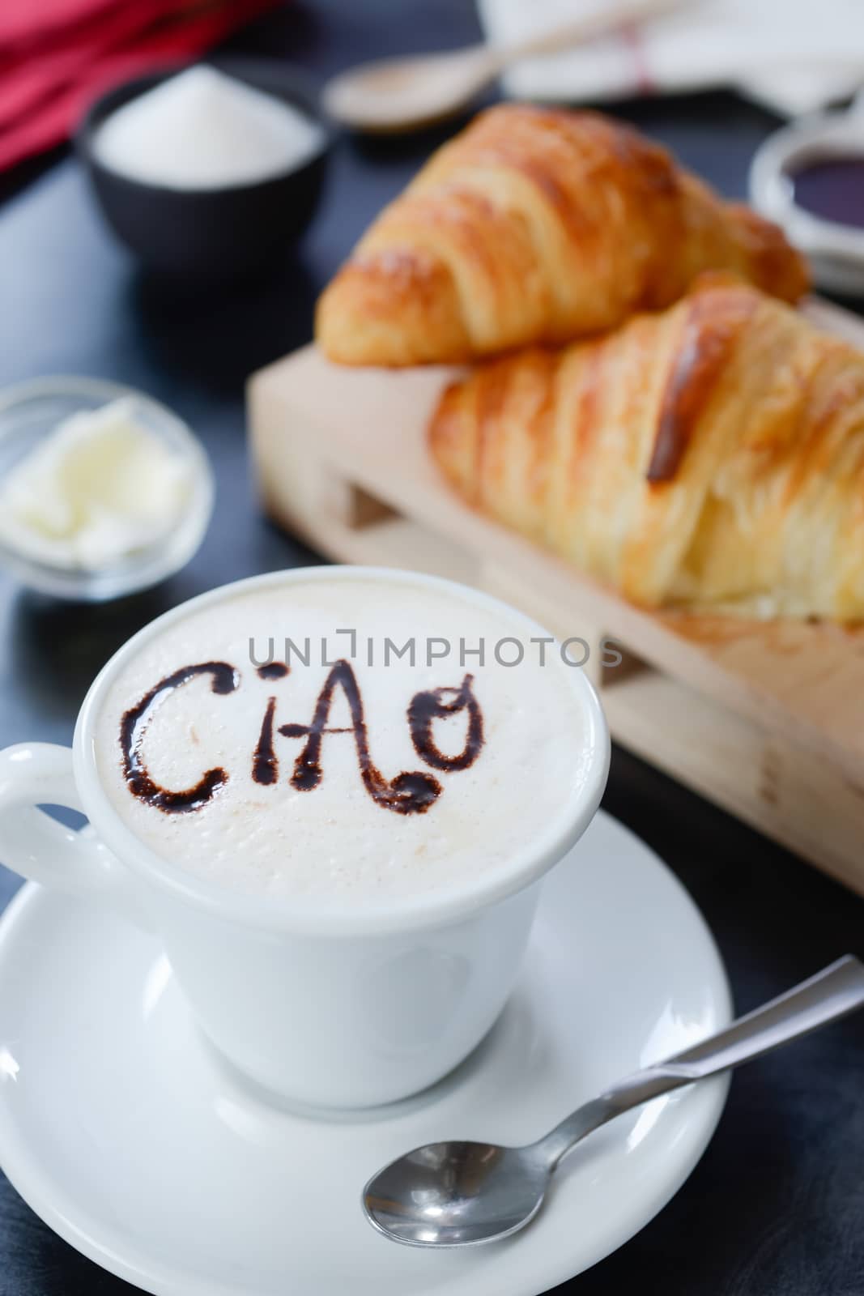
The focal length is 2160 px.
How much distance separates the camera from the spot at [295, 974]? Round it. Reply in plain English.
It's 0.40 meters away.
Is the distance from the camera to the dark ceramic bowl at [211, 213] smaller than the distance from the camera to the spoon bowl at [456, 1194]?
No.
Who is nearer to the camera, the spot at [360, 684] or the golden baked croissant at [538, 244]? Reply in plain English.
Closer: the spot at [360, 684]
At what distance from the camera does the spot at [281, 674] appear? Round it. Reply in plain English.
I'd say 0.44 meters.
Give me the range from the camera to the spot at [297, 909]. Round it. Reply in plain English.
The depth is 0.39 meters.
